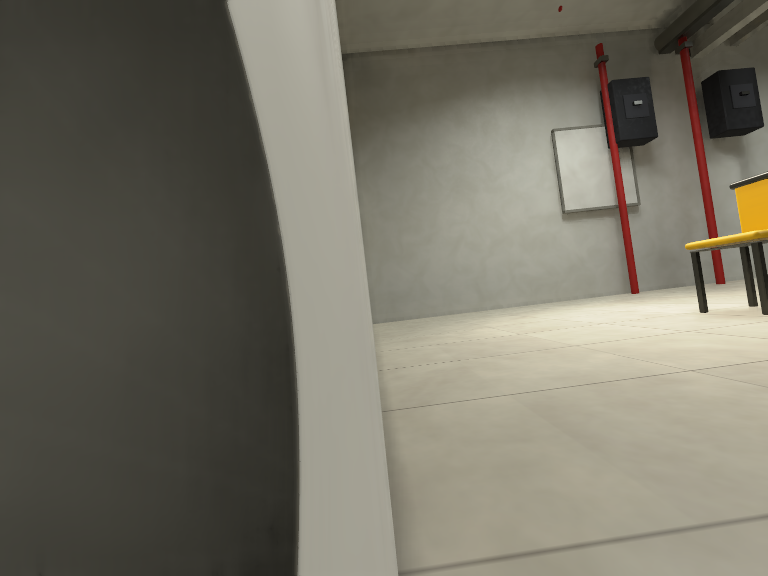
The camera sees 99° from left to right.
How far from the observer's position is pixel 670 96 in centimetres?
536.0

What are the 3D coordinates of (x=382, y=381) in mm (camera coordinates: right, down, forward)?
(-6, 396, 1379)

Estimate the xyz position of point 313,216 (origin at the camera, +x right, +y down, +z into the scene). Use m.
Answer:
(-0.007, -0.007, 0.033)

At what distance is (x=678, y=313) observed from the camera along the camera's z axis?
2.346m

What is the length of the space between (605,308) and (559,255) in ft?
6.843

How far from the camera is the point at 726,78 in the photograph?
16.350 feet

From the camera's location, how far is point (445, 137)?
5172 millimetres

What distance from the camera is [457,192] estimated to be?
5141 millimetres

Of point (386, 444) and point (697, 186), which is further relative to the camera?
point (697, 186)

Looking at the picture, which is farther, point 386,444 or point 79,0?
point 386,444

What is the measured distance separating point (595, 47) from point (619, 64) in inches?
24.51

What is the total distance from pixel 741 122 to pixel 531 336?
6.043 m

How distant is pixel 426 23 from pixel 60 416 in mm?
6139

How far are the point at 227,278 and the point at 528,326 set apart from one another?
2694 mm

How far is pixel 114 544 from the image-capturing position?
121mm

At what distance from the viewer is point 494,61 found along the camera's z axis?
17.261 feet

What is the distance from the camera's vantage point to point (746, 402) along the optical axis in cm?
77.0

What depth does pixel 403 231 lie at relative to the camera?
16.661 ft

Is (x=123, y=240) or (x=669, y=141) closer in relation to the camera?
(x=123, y=240)

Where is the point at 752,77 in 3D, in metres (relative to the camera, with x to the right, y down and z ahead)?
(5.662, -3.234, 5.002)

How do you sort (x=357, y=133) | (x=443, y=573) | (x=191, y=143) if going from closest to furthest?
1. (x=191, y=143)
2. (x=443, y=573)
3. (x=357, y=133)

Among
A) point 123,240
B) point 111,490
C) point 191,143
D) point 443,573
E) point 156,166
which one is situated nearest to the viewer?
point 111,490

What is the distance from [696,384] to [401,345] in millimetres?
1642
